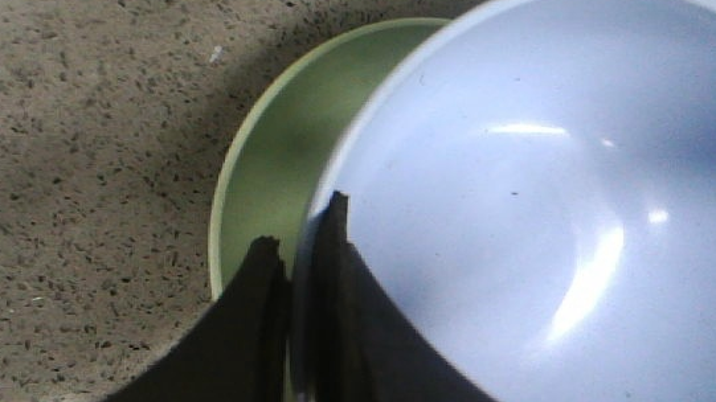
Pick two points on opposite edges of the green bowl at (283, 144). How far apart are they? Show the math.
Actual size ≈ 8.8 cm
Opposite edges: (210, 286), (375, 24)
Size in the image = √((375 - 210)² + (286 - 24)²) = 310 px
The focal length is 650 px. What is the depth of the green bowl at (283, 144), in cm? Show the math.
Depth = focal length · actual size / size in the image = 650 · 8.8 / 310 = 18.5 cm
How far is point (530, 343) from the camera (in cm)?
17.9
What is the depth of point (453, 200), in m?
0.173
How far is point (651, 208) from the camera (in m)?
0.182
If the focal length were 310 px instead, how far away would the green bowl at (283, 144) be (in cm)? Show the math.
Depth = focal length · actual size / size in the image = 310 · 8.8 / 310 = 8.8 cm
